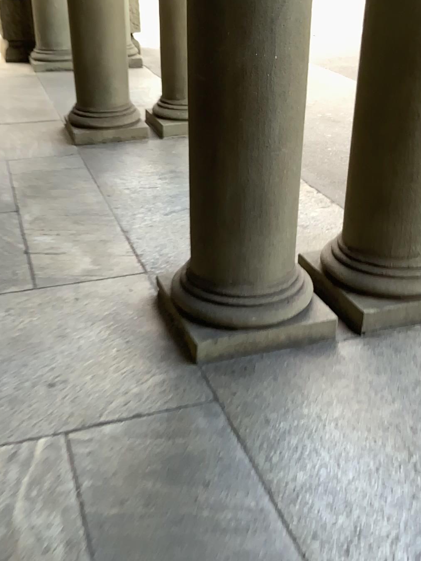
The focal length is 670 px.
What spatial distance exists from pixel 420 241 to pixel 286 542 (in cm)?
136

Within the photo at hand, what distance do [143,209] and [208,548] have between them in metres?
2.35

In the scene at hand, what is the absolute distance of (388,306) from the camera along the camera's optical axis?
266 centimetres

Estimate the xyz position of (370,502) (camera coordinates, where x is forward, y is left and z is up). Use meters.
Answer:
(1.89, -0.44, -0.62)

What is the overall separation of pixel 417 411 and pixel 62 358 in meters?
1.27

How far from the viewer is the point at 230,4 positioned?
79.2 inches

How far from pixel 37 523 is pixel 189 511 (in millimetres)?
409

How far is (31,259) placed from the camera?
320cm

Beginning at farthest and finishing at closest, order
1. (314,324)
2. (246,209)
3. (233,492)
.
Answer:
(314,324) > (246,209) > (233,492)

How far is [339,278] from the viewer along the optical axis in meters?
2.75

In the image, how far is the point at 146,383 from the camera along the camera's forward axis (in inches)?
92.6

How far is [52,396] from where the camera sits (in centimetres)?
228

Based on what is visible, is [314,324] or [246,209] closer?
[246,209]

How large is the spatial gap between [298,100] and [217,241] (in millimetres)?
567

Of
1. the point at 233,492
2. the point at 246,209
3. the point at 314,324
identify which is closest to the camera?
the point at 233,492

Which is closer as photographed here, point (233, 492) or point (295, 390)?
point (233, 492)

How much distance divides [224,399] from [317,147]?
9.18ft

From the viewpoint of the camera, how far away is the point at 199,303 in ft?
8.11

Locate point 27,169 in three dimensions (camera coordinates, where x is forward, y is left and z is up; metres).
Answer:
(4.39, 1.22, 0.74)

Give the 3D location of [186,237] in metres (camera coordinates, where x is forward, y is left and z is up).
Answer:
(3.33, 0.12, 0.21)

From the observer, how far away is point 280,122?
2193 millimetres

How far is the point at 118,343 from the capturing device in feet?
8.45
